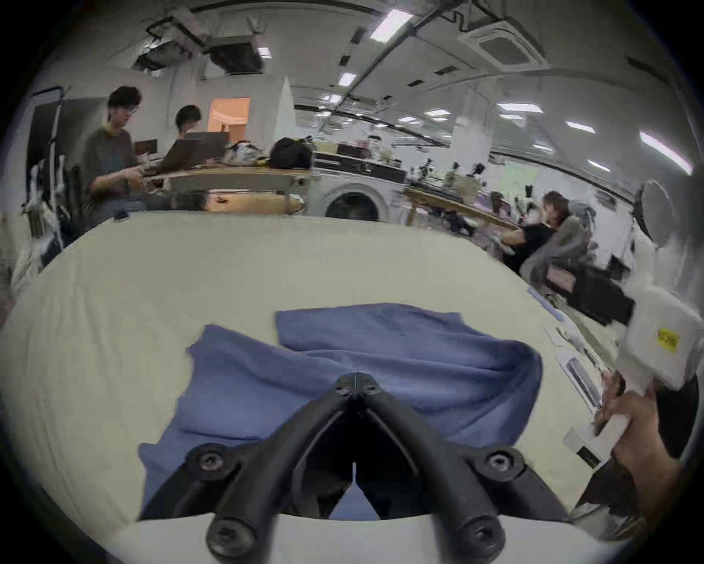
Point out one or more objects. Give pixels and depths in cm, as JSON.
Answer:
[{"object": "blue short-sleeved shirt", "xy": [381, 365], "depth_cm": 24.3}]

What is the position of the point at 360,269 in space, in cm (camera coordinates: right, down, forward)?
(2.2, -3.3, 52.4)

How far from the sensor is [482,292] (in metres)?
0.56

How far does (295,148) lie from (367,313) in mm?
974

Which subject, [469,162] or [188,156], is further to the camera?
[469,162]

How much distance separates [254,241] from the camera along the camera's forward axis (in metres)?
0.56

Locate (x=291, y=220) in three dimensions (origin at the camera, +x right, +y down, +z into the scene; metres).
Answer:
(-0.243, -0.251, 0.794)

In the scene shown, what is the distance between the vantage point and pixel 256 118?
398.2cm

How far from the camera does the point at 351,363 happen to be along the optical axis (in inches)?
9.40

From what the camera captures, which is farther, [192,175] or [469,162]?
[469,162]

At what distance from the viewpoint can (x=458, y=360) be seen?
0.973 ft

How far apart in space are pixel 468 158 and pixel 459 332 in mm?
6754

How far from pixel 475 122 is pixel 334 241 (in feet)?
22.95

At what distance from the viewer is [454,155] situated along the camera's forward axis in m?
5.14

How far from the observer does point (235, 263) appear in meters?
0.43

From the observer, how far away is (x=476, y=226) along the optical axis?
3.76 m

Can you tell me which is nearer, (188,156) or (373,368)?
(373,368)

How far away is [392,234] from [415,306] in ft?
1.62
